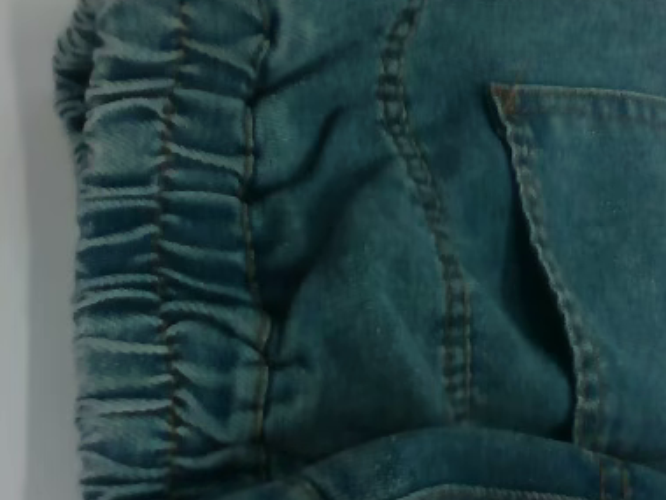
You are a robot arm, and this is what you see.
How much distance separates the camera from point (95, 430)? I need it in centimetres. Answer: 21.0
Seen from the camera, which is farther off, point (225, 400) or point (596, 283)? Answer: point (596, 283)
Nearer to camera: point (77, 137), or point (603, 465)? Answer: point (77, 137)
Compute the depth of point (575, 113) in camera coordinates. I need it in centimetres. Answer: 32.3
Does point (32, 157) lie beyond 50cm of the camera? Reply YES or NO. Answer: NO
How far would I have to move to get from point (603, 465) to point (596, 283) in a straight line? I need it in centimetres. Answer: 5.9
